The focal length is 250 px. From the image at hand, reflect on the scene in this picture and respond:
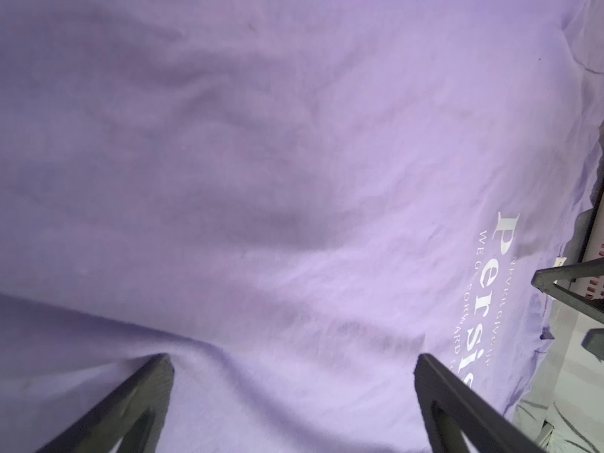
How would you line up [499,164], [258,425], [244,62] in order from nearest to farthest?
[244,62], [258,425], [499,164]

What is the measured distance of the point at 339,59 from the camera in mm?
99

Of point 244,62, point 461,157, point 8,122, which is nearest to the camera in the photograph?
point 8,122

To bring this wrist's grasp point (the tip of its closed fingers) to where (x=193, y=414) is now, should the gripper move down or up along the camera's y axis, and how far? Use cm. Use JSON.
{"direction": "down", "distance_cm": 2.2}

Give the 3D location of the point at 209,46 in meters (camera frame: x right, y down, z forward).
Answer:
(-0.028, -0.051, 0.075)

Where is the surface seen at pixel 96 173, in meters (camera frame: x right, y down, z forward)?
(-0.058, -0.014, 0.068)

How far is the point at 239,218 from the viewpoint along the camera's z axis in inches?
3.67

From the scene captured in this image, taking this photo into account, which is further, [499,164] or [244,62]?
[499,164]

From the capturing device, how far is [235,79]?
0.266 ft

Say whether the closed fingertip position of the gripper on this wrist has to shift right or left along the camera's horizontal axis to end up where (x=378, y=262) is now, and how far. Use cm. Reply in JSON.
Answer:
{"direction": "right", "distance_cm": 4.5}

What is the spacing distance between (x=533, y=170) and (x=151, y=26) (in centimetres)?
28.1

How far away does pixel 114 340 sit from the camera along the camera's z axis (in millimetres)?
79

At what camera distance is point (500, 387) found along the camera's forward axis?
0.320 meters

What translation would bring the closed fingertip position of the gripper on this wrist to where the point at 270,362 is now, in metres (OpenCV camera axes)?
(-0.010, 0.009, 0.020)

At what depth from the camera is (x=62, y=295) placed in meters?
0.069

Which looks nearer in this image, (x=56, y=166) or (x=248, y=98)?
(x=56, y=166)

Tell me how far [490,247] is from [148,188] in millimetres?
239

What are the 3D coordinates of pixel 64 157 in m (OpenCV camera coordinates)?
(-0.063, -0.017, 0.063)

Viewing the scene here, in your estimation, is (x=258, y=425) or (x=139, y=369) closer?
(x=139, y=369)

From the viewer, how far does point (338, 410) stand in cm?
14.9

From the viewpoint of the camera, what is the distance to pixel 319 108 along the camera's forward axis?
99mm

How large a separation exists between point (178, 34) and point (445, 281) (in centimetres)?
19.2

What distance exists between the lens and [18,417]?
0.228 ft

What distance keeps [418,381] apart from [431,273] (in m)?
0.086

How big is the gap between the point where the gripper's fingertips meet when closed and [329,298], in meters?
0.039
